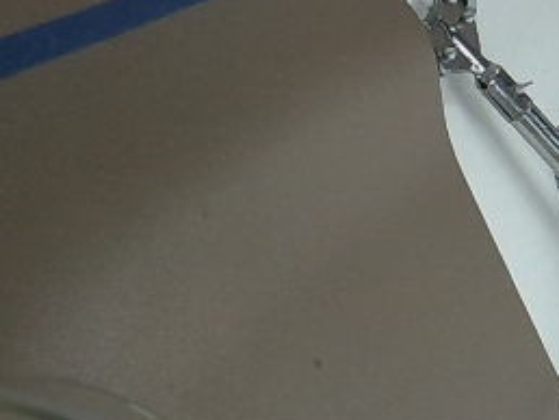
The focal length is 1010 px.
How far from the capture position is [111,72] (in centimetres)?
27.9

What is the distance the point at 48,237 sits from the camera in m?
0.25

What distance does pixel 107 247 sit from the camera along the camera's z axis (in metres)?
0.26

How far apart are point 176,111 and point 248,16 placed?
0.05 m

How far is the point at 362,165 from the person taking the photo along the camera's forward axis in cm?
34.4

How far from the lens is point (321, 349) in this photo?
1.013 feet

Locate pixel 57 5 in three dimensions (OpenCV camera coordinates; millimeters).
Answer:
(-60, -55, 272)

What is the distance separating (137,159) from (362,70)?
0.11m

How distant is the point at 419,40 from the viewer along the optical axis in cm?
38.1

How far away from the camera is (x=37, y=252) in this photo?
249 millimetres

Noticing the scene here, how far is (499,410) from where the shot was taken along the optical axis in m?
0.36

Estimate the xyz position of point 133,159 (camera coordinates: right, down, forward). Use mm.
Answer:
(-40, -14, 276)

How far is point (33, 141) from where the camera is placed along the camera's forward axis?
25.6cm

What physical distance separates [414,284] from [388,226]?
23 mm

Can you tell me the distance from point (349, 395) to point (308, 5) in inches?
5.20

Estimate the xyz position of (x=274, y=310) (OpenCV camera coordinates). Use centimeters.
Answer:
(-0.2, 3.0, 29.9)

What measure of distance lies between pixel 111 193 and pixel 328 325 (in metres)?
0.09
